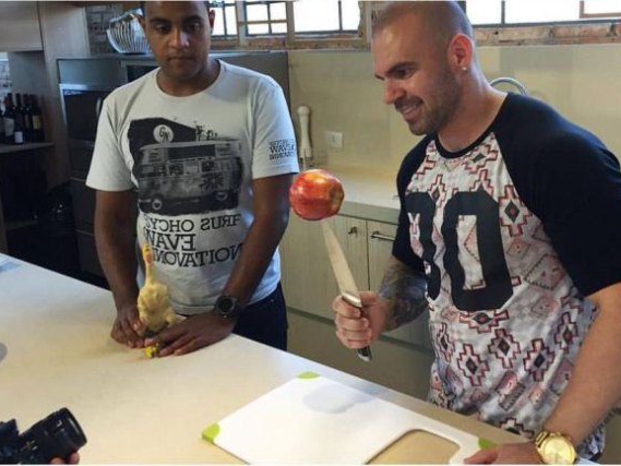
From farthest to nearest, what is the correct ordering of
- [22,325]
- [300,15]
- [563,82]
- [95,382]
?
[300,15] > [563,82] > [22,325] > [95,382]

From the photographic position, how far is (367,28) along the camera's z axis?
2.84m

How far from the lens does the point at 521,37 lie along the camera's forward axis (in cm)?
255

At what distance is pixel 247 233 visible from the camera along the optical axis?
160cm

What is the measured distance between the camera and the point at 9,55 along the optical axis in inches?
167

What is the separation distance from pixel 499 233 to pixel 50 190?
3679 mm

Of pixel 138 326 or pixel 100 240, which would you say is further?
pixel 100 240

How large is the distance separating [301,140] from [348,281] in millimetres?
2177

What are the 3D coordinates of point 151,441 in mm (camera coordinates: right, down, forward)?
(-244, 319, 1069)

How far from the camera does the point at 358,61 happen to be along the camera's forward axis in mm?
2903

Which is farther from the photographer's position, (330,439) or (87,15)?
(87,15)

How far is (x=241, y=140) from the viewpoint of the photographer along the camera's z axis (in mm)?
1557

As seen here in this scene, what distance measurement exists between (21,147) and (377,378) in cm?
258

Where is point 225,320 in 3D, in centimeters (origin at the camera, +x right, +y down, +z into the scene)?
(-18, 18, 145)

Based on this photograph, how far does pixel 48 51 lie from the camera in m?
4.06

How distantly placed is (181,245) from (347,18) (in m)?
2.01

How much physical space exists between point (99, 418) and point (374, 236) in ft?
4.58

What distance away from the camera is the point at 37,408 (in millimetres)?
1192

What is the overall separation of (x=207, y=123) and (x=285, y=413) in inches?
28.2

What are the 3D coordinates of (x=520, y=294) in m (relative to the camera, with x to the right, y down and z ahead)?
(0.33, 0.10, 1.09)

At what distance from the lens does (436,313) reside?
123 centimetres

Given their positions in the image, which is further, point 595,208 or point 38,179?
point 38,179

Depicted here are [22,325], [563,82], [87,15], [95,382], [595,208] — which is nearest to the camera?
[595,208]
